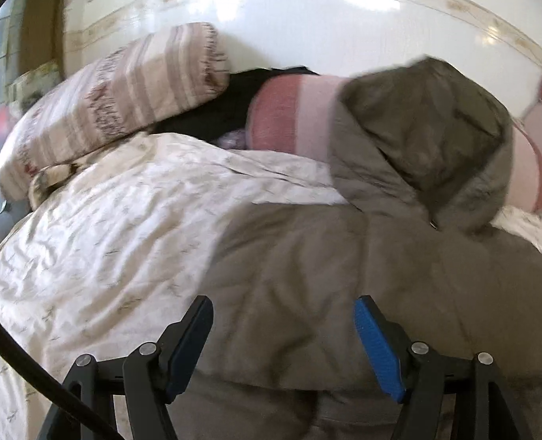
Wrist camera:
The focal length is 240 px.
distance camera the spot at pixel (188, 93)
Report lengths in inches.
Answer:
16.9 in
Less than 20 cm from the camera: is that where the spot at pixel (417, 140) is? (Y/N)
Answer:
N
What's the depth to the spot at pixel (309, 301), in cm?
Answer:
14.7 cm
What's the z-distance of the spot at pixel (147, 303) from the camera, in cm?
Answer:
21.1 cm
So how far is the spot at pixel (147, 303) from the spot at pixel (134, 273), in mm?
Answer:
49 mm
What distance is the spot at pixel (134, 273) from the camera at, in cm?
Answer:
24.0 cm
